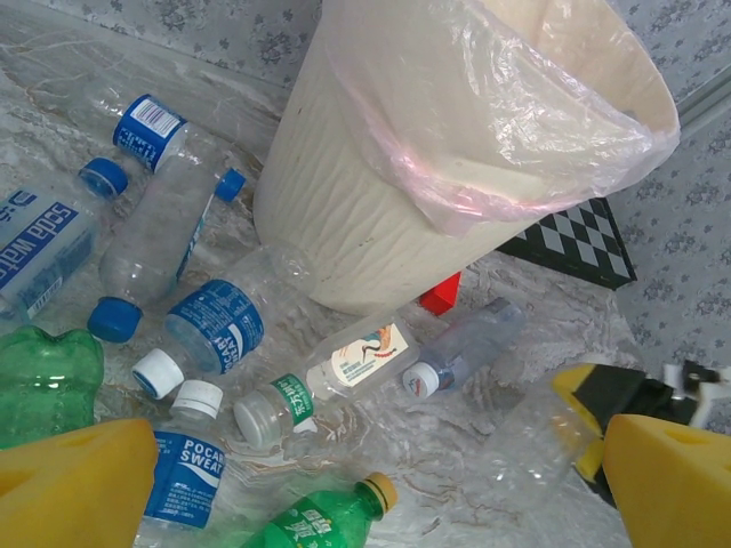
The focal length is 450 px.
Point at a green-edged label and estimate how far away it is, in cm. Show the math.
Position in the image: (290, 387)
Edge pixels: (284, 377), (306, 418)
Apparent span = √((306 - 284)² + (418 - 377)²) = 47 px
Real span ≈ 3.6 cm
Depth = focal length × real span / apparent span = 450 × 3.6 / 47 = 34.5 cm
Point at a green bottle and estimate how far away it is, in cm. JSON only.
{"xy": [51, 376], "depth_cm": 26.3}
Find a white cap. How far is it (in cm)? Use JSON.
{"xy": [419, 379], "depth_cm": 42.1}
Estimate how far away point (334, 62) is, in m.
0.281
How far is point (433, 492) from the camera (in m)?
0.414
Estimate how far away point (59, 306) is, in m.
0.334
